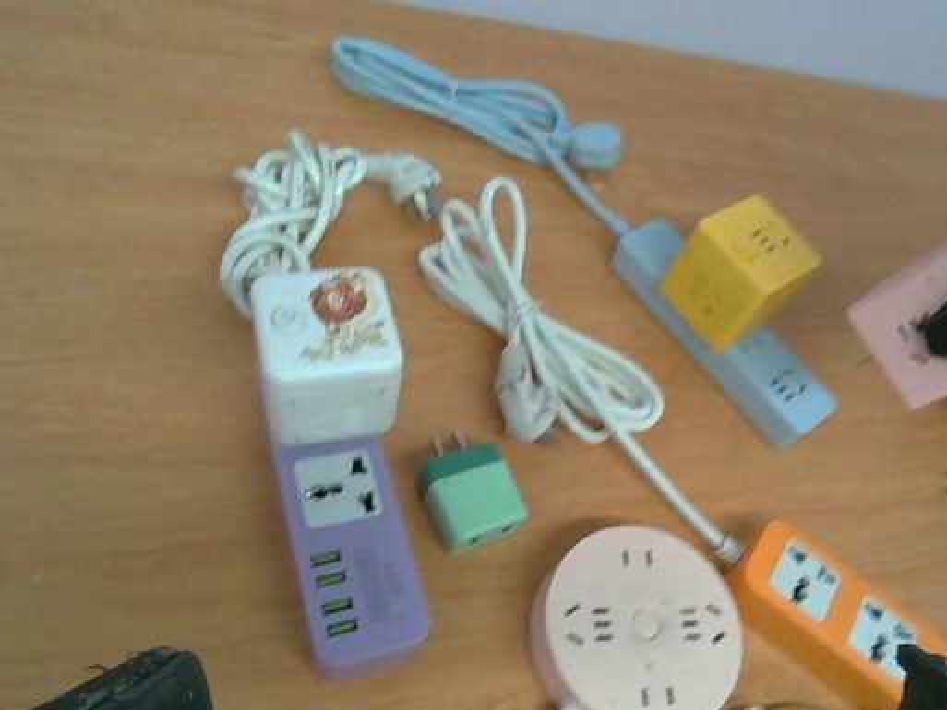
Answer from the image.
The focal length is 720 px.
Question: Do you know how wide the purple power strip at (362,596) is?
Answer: The real width of the purple power strip at (362,596) is roughly 5 centimeters.

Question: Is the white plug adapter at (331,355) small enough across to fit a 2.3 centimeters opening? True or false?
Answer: false

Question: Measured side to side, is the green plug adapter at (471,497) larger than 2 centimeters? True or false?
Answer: true

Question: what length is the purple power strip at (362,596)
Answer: The longest visible dimension of the purple power strip at (362,596) is 10 centimeters.

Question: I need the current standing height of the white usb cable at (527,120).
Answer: The white usb cable at (527,120) stands 4 centimeters high.

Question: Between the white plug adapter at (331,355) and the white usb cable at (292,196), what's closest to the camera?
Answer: The nearer to the camera, of the white plug adapter at (331,355) and the white usb cable at (292,196), is the white plug adapter.

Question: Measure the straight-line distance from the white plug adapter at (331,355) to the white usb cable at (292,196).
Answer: The distance of the white plug adapter at (331,355) from the white usb cable at (292,196) is about 15 centimeters.

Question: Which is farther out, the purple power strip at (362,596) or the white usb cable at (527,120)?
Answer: Comparing the purple power strip at (362,596) with the white usb cable at (527,120), the object at greater depth is the white usb cable.

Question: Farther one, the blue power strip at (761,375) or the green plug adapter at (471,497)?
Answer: Of the two, the blue power strip at (761,375) and the green plug adapter at (471,497), the farther is the blue power strip.

